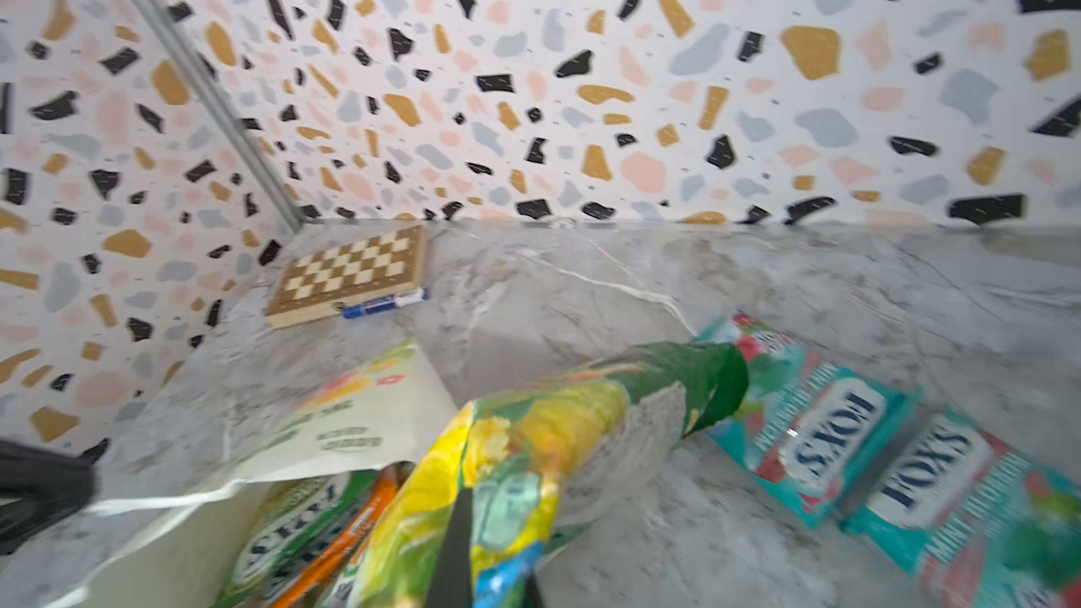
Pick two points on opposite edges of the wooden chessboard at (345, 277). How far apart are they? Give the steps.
Physical span ≈ 25.0 cm
Endpoints: (273, 296), (425, 257)
Span in pixels = √((425 - 273)² + (296 - 257)²) = 157 px
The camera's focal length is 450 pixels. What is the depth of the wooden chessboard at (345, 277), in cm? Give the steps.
Depth = focal length × physical span / span in pixels = 450 × 25.0 / 157 = 71.7 cm
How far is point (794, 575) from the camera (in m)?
0.32
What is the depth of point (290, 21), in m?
0.65
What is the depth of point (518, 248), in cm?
65.4
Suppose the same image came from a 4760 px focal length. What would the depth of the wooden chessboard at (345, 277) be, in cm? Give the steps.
Depth = focal length × physical span / span in pixels = 4760 × 25.0 / 157 = 758.0 cm
